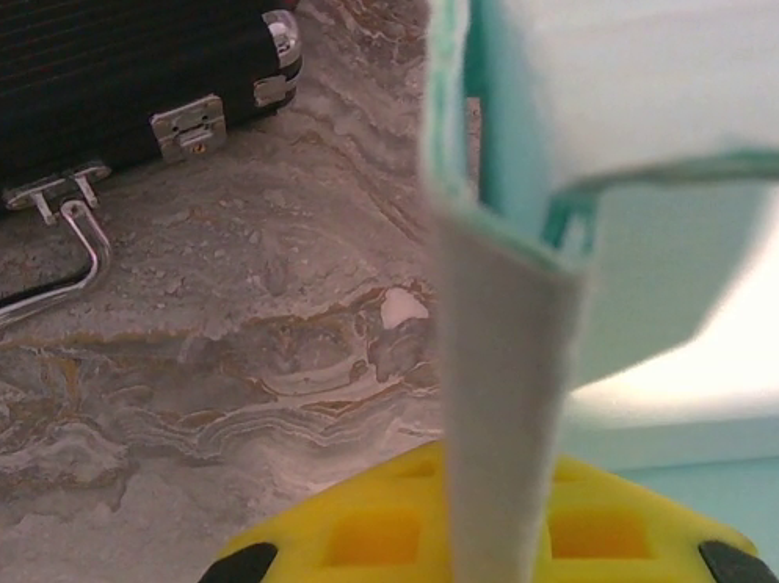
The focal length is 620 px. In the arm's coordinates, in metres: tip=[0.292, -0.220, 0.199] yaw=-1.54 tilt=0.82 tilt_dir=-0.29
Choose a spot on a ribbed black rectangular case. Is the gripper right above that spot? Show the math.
Ribbed black rectangular case: pixel (130, 28)
Going straight down, the gripper lands at: (344, 462)
Offset right in the image: about -0.092 m
Offset up in the image: about 0.143 m
Image right, in the arm's axes = (cos(yaw), sin(yaw)) = (cos(-1.54), sin(-1.54)) = (0.031, -1.000)
Image up, in the arm's axes = (-sin(yaw), cos(yaw)) = (1.000, 0.031)
Move = offset right * image right + offset up * image up = -0.092 * (0.031, -1.000) + 0.143 * (1.000, 0.031) = (0.140, 0.096) m
Goal = tip + move = (0.292, -0.220) + (0.140, 0.096) = (0.432, -0.124) m
Distance to move = sqrt(0.140^2 + 0.096^2) = 0.170 m
Lined up (within 0.02 m)? 0.170 >= 0.02, so no
